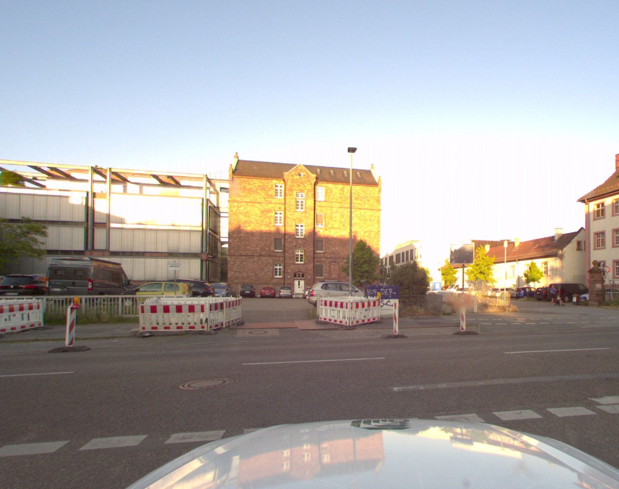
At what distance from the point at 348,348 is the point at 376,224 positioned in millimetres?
48017

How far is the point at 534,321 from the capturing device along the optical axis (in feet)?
46.7

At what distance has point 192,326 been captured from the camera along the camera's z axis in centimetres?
1283

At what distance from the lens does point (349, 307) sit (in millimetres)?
13895

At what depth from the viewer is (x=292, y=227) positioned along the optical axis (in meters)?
54.3

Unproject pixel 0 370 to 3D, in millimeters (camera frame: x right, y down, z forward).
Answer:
(-5514, 2328, 7489)

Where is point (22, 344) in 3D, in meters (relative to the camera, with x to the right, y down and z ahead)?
(-8.05, 2.91, 11.76)

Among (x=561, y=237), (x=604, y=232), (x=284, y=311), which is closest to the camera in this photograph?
(x=284, y=311)

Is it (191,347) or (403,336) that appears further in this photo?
(403,336)

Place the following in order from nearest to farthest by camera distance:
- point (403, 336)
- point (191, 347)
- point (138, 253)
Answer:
point (191, 347) < point (403, 336) < point (138, 253)

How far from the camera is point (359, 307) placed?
14.3 meters

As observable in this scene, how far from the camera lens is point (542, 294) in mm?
35392

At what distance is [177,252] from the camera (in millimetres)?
53255

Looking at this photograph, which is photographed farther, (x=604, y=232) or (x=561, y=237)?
(x=561, y=237)

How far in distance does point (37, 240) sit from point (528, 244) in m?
55.3

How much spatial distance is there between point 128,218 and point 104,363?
50007 millimetres

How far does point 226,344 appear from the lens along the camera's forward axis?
10359 mm

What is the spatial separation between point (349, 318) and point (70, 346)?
27.6 feet

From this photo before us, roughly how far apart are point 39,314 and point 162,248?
39.7 metres

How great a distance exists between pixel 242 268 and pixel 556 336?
47.1 m

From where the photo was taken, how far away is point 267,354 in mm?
8296

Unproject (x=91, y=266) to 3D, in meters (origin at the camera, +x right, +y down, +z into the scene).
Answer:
(-10.90, 1.24, 20.83)

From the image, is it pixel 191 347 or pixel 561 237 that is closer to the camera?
pixel 191 347
